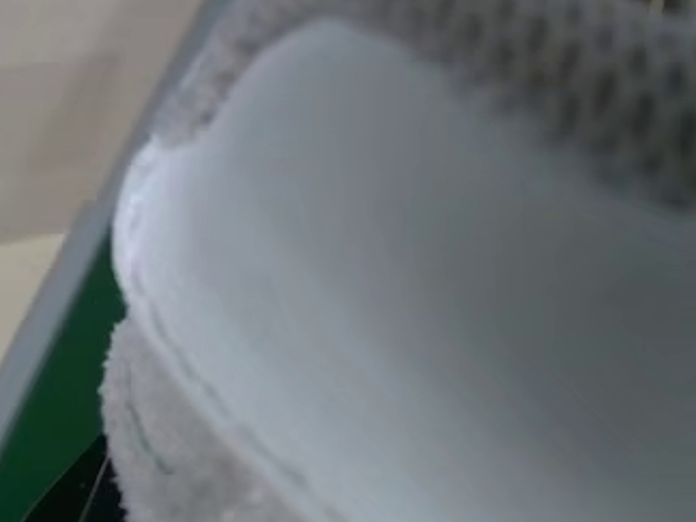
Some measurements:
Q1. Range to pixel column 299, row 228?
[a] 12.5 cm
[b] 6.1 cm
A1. b

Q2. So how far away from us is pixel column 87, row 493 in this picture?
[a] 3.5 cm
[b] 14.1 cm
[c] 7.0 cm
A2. c

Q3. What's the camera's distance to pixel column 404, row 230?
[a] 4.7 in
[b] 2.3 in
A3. b

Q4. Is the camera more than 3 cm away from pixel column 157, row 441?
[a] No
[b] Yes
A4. b

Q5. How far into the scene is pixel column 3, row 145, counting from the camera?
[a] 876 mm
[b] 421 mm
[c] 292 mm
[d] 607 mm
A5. c

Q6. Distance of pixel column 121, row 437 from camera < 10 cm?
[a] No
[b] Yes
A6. b

